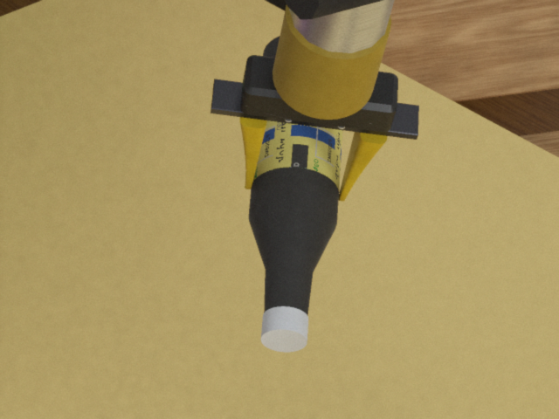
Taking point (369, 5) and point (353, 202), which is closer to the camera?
point (369, 5)

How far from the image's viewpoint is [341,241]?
1.59 metres

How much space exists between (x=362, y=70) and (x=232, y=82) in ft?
0.37

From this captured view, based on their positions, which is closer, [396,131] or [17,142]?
[396,131]

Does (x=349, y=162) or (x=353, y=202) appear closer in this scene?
(x=349, y=162)

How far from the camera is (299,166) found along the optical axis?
49.71 inches

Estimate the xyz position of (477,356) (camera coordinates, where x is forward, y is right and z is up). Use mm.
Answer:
(1452, 152, -113)

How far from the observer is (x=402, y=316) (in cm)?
150.0

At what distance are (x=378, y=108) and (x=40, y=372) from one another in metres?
0.42

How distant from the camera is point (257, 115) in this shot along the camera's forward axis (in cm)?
118.8

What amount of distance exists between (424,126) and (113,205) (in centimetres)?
29.9

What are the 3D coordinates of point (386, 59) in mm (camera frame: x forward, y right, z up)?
(2214, 125, 175)

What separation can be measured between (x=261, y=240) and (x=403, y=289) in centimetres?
30.0

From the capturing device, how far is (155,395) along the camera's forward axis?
1434 millimetres

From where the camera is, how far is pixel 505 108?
3.27m

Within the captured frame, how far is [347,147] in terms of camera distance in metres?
1.72

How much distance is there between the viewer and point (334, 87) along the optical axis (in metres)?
1.13
